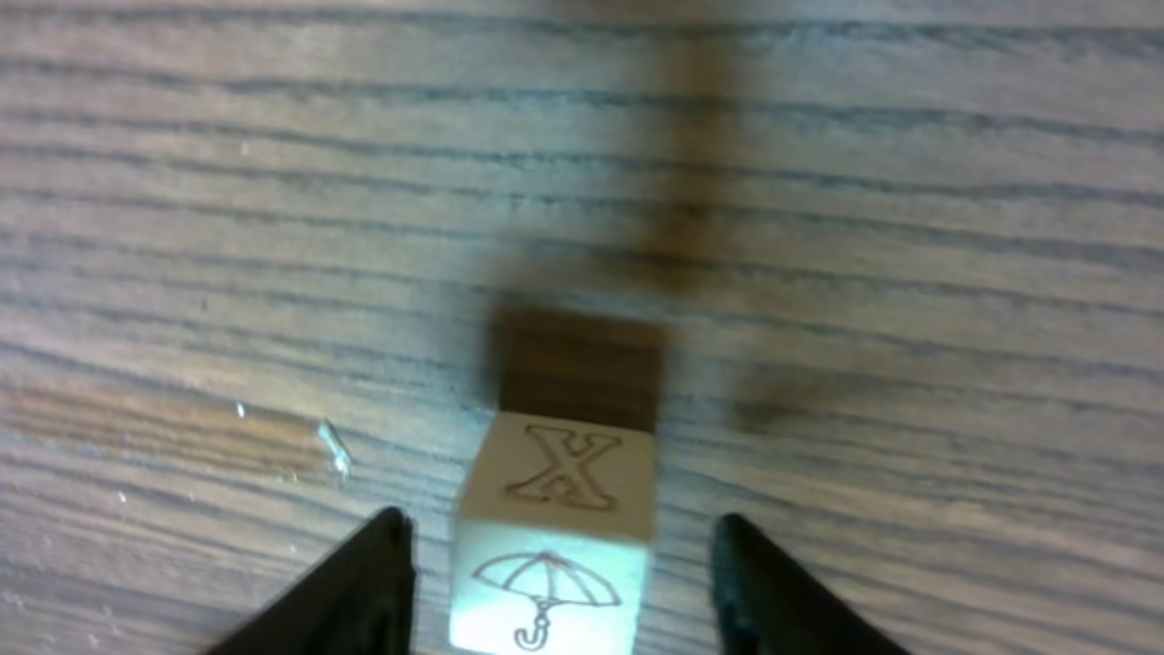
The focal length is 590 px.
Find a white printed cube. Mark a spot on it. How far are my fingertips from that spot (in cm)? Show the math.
Where the fingertips would meet: at (575, 541), depth: about 9.5 cm
White printed cube: at (555, 515), depth: about 8.7 cm
Ahead = object depth - fingertip depth = 8.7 - 9.5 = -0.8 cm
Right of the fingertips: about -0.3 cm
Down from the fingertips: about -0.7 cm
Total distance = sqrt(ahead^2 + right^2 + down^2) = sqrt((-0.8)^2 + (-0.3)^2 + (-0.7)^2) = 1.1 cm
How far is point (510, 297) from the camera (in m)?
0.11
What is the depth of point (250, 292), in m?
0.11
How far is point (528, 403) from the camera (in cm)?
11.4
